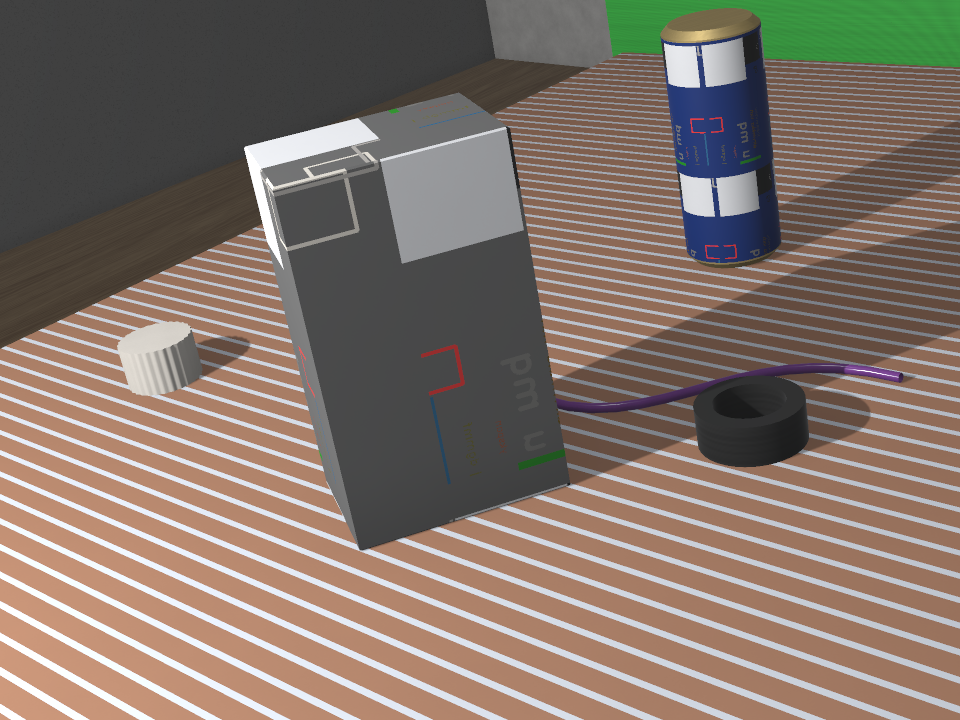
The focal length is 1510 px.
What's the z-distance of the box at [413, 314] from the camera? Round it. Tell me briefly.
Somewhere near 60 centimeters.
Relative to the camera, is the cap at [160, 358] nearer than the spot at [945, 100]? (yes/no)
Yes
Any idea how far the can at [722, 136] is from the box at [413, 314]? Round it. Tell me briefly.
Around 27 centimeters, point to point.
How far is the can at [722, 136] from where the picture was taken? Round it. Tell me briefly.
Estimated at 80 centimeters.
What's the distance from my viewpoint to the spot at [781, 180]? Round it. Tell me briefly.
It's 95 centimeters away.
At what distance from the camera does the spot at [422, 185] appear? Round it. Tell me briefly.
58 centimeters, roughly.
